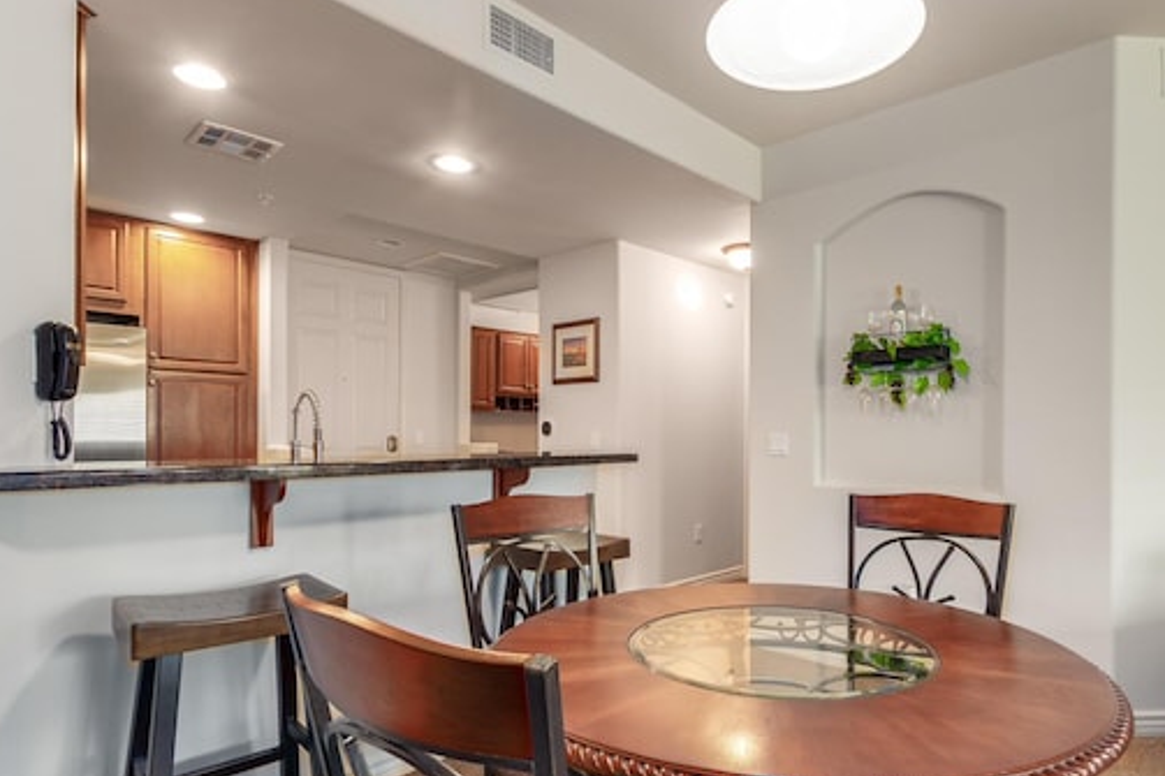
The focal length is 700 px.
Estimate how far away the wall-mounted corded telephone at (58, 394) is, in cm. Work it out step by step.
Opposite edges: (58, 321), (58, 461)
True size across the line of sight ≈ 31.8 cm
Apparent size = 461 - 321 = 140 px
Distance from the camera = focal length * true size / apparent size = 700 * 31.8 / 140 = 159.0 cm
